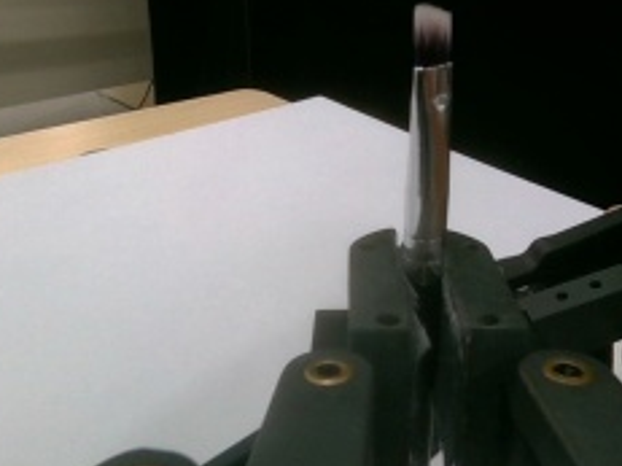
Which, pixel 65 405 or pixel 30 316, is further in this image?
pixel 30 316

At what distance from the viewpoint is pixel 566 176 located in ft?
3.209

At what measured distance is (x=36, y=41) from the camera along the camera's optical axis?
1.553 m

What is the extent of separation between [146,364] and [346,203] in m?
0.213

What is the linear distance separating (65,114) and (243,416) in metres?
1.660

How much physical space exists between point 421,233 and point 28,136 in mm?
506

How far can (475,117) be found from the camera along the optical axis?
1073 mm

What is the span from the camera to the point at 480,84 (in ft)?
3.423

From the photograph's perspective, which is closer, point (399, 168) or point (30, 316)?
point (30, 316)

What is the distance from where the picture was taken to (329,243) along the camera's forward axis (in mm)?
394

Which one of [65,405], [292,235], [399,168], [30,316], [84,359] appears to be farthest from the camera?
[399,168]

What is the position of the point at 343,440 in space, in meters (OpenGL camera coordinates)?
(0.003, -0.021, -0.060)

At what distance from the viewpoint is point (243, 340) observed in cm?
30.4

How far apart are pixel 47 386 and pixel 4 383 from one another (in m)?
0.018

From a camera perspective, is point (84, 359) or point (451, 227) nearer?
point (84, 359)

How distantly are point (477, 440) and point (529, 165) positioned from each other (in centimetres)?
102.8

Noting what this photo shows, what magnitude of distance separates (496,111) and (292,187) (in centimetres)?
70.0

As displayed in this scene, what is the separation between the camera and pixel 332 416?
0.064 m

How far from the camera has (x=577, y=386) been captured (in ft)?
0.217

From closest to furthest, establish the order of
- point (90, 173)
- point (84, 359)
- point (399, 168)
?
point (84, 359) < point (90, 173) < point (399, 168)

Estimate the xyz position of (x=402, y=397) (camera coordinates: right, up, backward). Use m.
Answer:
(0.013, -0.023, -0.079)

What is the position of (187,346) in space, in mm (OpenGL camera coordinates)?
(-61, -56, -295)

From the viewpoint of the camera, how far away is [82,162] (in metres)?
0.447
